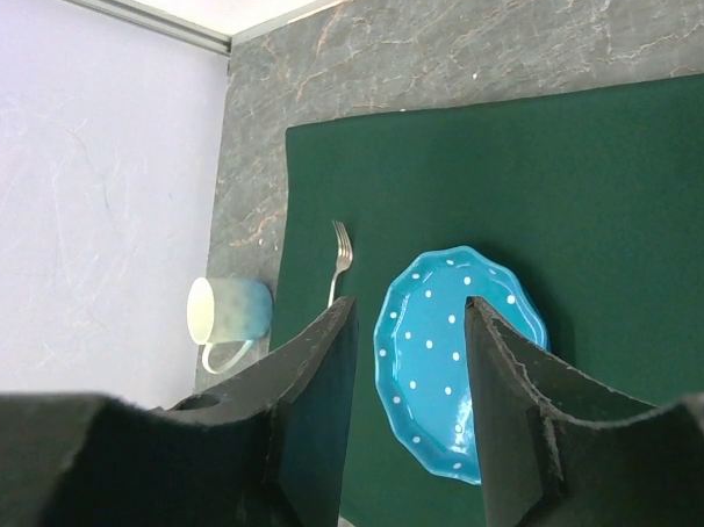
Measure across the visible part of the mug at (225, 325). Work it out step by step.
Real size ≈ 11.1 cm
Edge pixels: (188, 324), (269, 327)
Size in the image = √((269 - 188)² + (327 - 324)²) = 81 px
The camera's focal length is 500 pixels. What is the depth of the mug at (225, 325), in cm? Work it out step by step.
Depth = focal length · real size / size in the image = 500 · 11.1 / 81 = 68.5 cm
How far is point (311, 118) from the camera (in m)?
0.66
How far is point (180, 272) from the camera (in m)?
0.93
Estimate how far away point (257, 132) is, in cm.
77.1
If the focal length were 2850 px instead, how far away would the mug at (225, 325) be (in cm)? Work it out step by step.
Depth = focal length · real size / size in the image = 2850 · 11.1 / 81 = 390.6 cm
